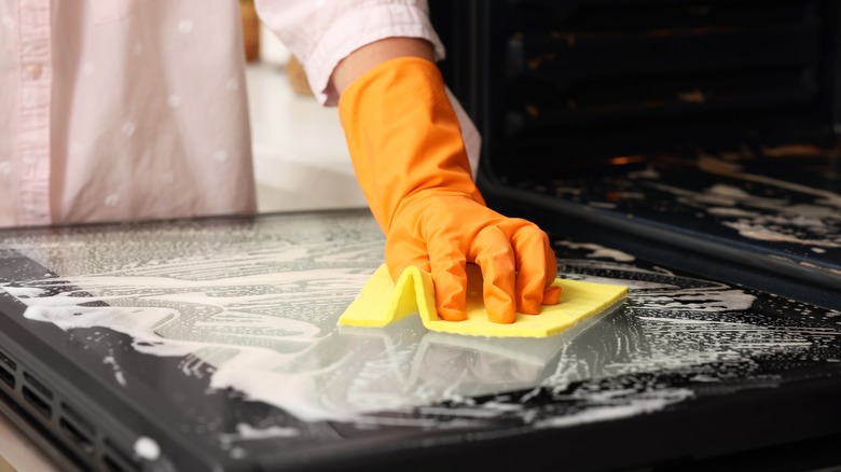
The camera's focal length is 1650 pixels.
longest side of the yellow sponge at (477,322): 17.7 cm
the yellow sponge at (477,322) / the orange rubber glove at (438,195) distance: 18.1 cm
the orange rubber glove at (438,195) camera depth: 123.6 cm
